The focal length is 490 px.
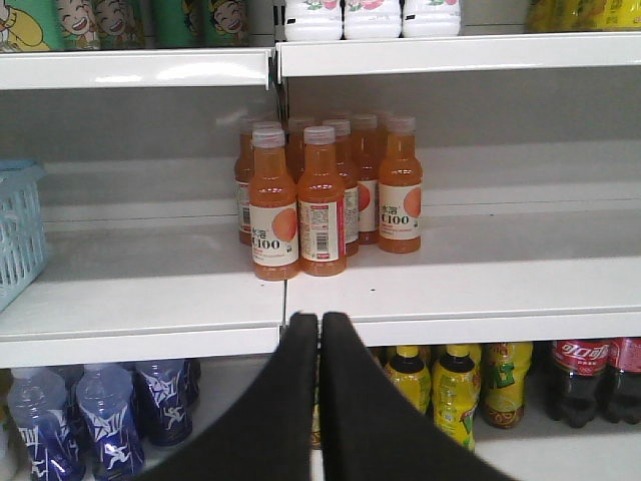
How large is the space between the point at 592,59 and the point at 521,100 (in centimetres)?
38.3

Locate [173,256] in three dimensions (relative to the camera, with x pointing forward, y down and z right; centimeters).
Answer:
(75.0, 4.7, -21.8)

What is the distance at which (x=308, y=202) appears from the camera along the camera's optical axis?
0.635m

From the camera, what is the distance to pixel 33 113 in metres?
0.804

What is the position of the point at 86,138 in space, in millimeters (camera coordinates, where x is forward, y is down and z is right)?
(822, -143, -382)

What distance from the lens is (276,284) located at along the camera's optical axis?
65.3cm

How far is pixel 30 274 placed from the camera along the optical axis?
2.171 ft

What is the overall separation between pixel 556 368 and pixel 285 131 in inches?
21.95

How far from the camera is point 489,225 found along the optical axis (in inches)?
32.82

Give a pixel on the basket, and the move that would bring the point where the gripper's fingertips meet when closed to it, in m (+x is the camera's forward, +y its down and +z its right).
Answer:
[18,235], offset (0.505, -0.016, -0.376)

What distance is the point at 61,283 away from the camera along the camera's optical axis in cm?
67.4

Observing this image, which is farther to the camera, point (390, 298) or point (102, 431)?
point (102, 431)

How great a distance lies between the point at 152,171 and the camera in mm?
846

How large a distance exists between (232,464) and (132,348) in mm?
542

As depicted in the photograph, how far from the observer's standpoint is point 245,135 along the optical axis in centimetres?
72.8

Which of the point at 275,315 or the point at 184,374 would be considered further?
the point at 184,374

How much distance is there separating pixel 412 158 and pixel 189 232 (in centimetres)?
39.3

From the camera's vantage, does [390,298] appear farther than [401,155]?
No
